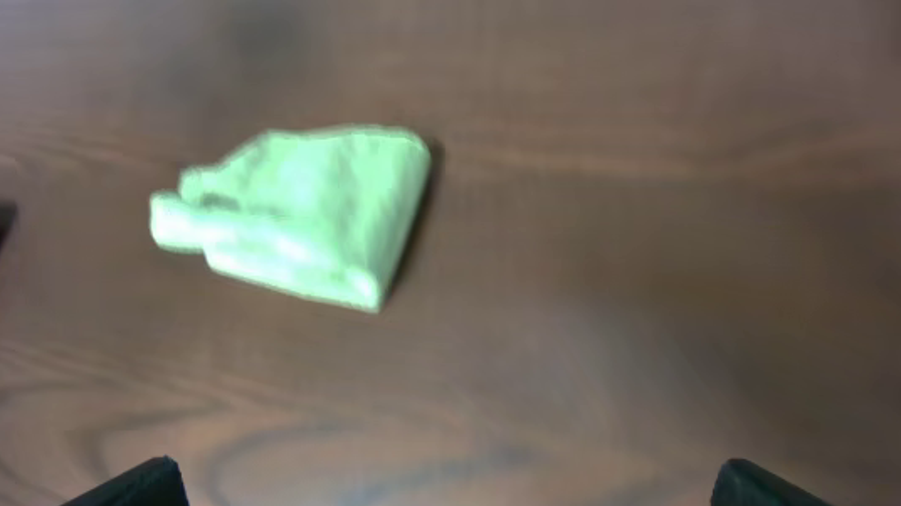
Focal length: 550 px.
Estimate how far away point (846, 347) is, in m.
0.283
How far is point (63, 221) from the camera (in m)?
0.452
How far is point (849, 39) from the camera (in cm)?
35.1
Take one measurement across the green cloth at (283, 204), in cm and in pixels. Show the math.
Physical size ~ 11.1 cm
Opposite edges: (260, 284), (305, 133)
Size in pixels = sqrt((305 - 260)**2 + (284 - 133)**2) = 158 px
